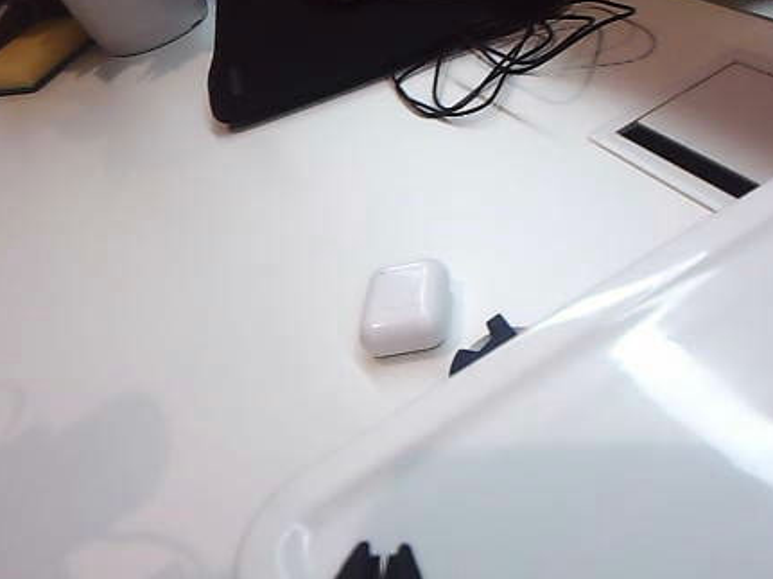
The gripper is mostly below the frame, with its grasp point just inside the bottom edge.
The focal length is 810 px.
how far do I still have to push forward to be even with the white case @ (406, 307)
26.4cm

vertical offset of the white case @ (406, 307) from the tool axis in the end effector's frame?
down by 14.6cm

